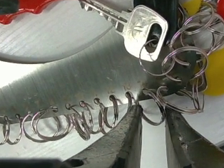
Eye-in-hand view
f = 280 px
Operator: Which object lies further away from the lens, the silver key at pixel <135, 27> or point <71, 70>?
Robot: Point <71, 70>.
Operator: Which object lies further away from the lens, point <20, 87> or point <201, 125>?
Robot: Point <20, 87>.
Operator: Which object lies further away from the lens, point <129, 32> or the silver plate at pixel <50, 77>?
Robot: The silver plate at pixel <50, 77>.
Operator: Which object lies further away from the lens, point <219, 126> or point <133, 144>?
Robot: Point <219, 126>.
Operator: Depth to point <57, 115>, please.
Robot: ~0.183 m.
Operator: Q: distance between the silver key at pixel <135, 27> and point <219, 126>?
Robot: ~0.071 m.
